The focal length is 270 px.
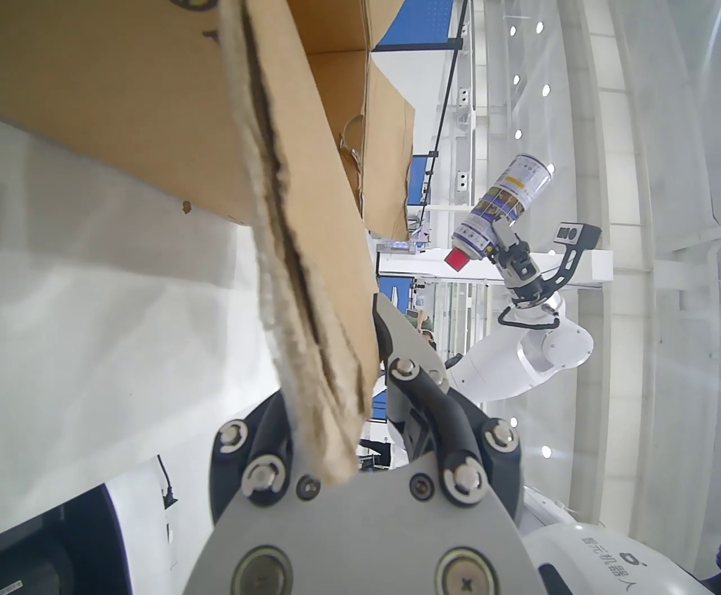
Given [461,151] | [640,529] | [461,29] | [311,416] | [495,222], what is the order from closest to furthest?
1. [311,416]
2. [495,222]
3. [461,29]
4. [640,529]
5. [461,151]

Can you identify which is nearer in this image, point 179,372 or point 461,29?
point 179,372

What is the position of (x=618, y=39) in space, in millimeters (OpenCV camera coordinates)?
(4461, -4621, 4082)

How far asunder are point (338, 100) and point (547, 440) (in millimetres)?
6808

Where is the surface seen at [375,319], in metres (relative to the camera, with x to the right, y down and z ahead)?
(0.003, 0.009, 0.113)

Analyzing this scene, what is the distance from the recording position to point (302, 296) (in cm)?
6.1

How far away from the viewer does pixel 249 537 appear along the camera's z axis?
0.162ft

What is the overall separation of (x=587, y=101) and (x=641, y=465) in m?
6.56

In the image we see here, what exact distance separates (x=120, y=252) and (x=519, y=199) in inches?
18.51

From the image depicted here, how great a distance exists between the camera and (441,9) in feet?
5.46

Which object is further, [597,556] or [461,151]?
[461,151]

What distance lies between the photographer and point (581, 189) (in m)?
4.91

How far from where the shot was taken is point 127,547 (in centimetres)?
44.3

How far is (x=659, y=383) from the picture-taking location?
389.8 cm

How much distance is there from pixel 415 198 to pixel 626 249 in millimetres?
3658

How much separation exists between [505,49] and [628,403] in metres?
7.63

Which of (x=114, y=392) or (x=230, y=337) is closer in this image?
(x=114, y=392)

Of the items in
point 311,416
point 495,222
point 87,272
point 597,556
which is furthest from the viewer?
point 495,222

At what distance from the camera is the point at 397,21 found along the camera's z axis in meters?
1.80

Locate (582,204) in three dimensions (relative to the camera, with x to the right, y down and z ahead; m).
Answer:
(4.034, -1.755, 4.907)

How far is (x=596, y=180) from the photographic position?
470.9 centimetres

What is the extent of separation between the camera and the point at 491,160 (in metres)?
6.09

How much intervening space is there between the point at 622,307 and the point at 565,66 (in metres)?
4.71
